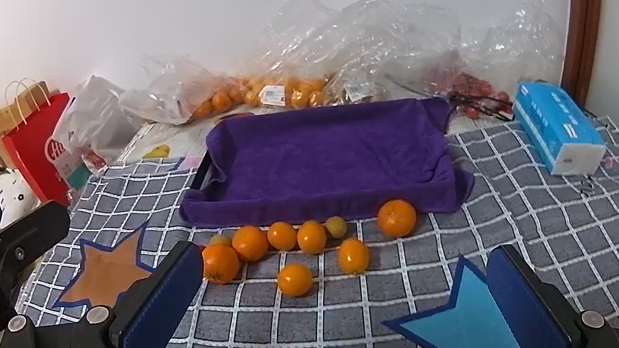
What's the camera depth reading for the small orange at column 397, row 216, in centimeters? Roughly is fine.
35
Could you tell me the width of the small orange at column 397, row 216, in centimeters? Roughly is fine.
4
Who's farther from the camera here, the blue tissue pack or the purple towel?
purple towel
